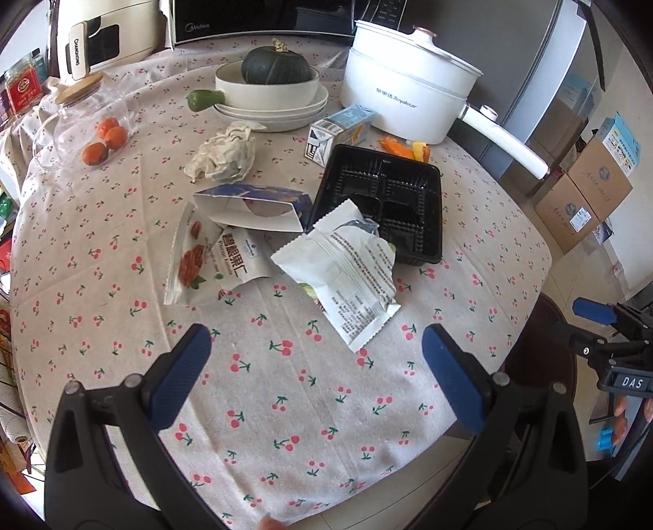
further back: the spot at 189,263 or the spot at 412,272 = spot at 412,272
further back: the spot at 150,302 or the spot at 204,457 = spot at 150,302
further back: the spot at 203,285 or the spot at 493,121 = spot at 493,121
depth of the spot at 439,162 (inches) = 14.2
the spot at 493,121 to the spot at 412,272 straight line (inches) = 13.5
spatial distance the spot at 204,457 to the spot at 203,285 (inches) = 5.2
